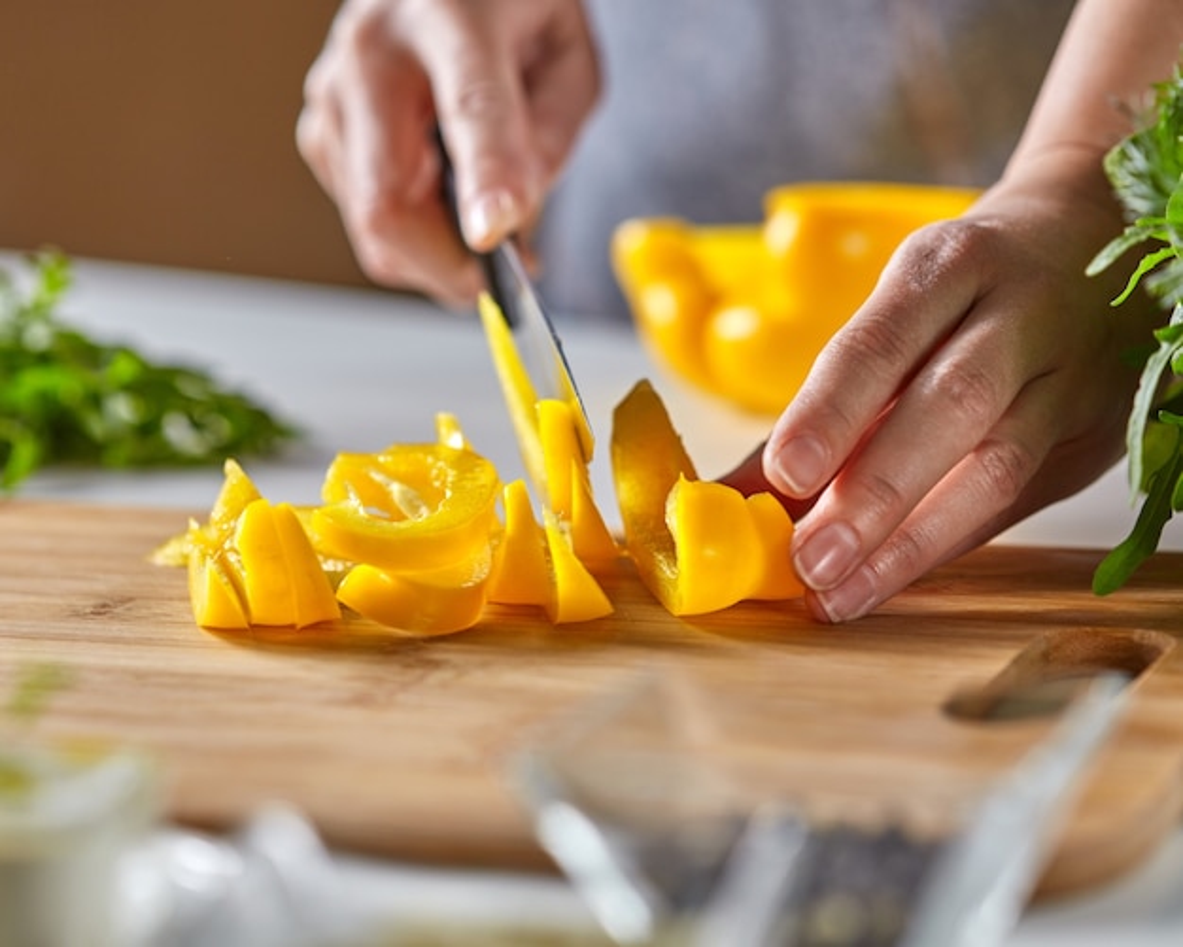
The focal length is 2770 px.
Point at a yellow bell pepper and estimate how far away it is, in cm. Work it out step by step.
Location: (768, 282)
Edge pixels: (643, 339), (976, 191)
Size in pixels = sqrt((976 - 643)^2 + (339 - 191)^2) = 364 px
True size: about 10.1 cm
Distance = focal length * true size / size in pixels = 2770 * 10.1 / 364 = 76.9 cm
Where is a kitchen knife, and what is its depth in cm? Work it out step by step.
Location: (520, 310)
Edge pixels: (437, 129), (588, 458)
Size in pixels = sqrt((588 - 437)^2 + (458 - 129)^2) = 362 px
True size: about 8.7 cm
Distance = focal length * true size / size in pixels = 2770 * 8.7 / 362 = 66.6 cm
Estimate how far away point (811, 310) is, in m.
0.761
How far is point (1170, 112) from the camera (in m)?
0.539
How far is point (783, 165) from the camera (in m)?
0.931
